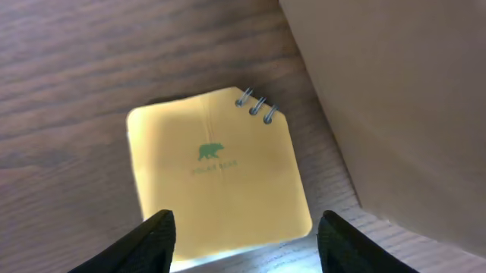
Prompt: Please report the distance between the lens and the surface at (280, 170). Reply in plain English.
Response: The camera sees the surface at (280, 170) at a depth of 122 millimeters.

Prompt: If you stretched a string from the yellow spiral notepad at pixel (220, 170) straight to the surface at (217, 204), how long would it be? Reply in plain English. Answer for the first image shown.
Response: Measured in 3D, the distance from the yellow spiral notepad at pixel (220, 170) to the surface at (217, 204) is 17 millimeters.

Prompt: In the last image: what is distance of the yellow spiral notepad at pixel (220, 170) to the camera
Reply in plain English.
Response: Seen from the camera, the yellow spiral notepad at pixel (220, 170) lies at a depth of 122 millimeters.

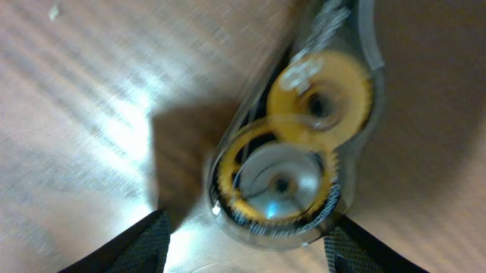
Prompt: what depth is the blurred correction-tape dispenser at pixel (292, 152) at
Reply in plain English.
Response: The blurred correction-tape dispenser at pixel (292, 152) is at a depth of 78 millimeters.

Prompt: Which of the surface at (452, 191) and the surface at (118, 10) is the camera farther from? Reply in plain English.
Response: Seen from the camera, of the surface at (452, 191) and the surface at (118, 10) the further one is the surface at (452, 191).

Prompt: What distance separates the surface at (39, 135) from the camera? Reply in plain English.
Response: Relative to the camera, the surface at (39, 135) sits at a depth of 82 millimeters.

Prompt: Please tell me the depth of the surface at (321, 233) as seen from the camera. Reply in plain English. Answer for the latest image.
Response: Relative to the camera, the surface at (321, 233) sits at a depth of 86 millimeters.

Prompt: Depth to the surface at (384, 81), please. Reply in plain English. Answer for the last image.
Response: The camera depth at the surface at (384, 81) is 80 millimeters.

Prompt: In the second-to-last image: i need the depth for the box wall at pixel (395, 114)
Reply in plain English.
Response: The photo places the box wall at pixel (395, 114) at a depth of 75 millimeters.

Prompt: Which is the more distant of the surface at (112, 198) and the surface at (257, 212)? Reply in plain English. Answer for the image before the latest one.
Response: Given the surface at (112, 198) and the surface at (257, 212), the farther one from the lens is the surface at (112, 198).

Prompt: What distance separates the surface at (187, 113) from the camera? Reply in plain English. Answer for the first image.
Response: The distance from the camera to the surface at (187, 113) is 128 millimeters.

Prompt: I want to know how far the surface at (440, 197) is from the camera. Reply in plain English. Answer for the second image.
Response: The estimated depth of the surface at (440, 197) from the camera is 97 millimeters.

